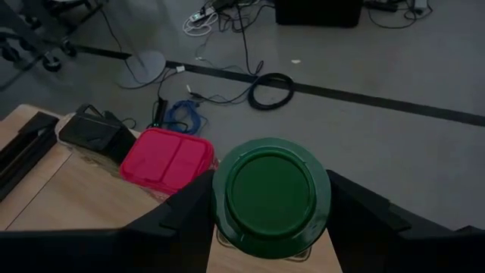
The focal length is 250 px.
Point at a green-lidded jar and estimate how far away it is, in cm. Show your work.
Location: (270, 192)
Endpoints: (271, 138), (271, 258)
Size in pixels = 258 - 138 = 120 px
Real size: about 4.1 cm
Distance from the camera = focal length * real size / size in pixels = 250 * 4.1 / 120 = 8.5 cm
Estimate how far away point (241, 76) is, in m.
1.676
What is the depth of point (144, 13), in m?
2.387
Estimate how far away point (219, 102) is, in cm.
157.3
